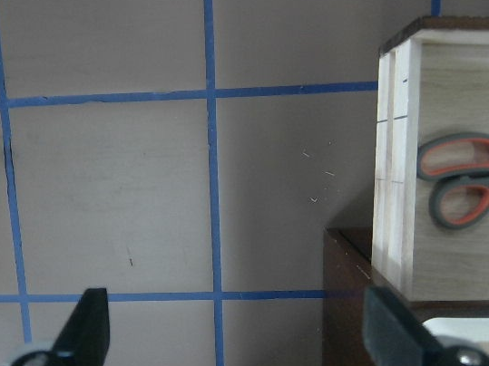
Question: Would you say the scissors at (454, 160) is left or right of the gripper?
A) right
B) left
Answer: A

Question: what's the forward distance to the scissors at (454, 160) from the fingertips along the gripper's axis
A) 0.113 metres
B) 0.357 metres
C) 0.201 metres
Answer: C

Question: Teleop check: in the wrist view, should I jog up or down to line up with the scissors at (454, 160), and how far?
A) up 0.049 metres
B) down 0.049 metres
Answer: A

